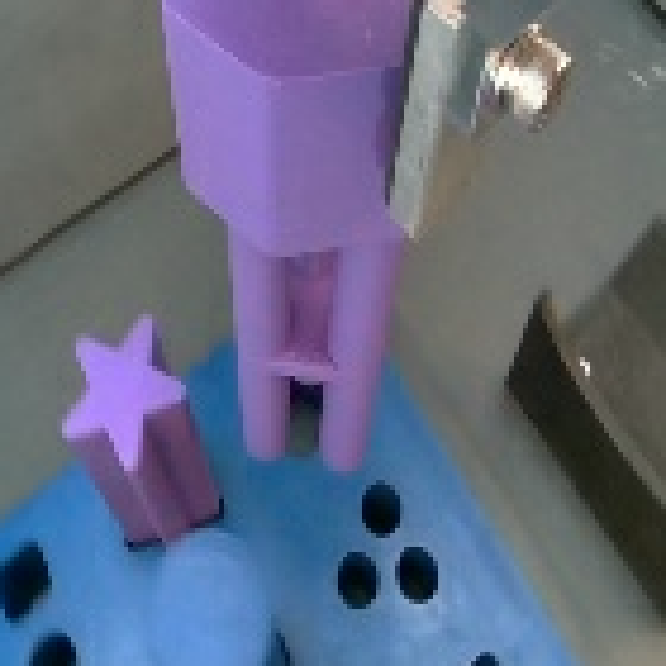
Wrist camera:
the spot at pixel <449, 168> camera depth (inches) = 5.5
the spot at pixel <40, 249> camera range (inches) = 17.8
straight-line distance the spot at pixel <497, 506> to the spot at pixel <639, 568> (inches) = 2.7
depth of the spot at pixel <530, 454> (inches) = 16.2
